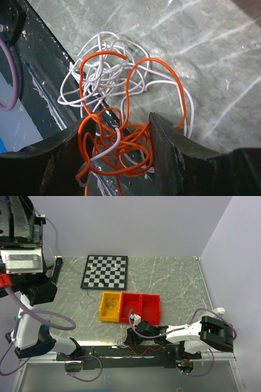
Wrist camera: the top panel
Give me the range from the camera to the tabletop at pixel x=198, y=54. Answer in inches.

roughly 4.9 in

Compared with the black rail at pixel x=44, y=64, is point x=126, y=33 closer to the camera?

yep

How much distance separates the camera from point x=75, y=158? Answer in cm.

roughly 9.3 cm

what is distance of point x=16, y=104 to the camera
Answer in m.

roughly 0.272 m

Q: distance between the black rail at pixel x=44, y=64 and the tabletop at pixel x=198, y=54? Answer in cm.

roughly 18.4 cm

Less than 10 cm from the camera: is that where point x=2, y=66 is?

nope

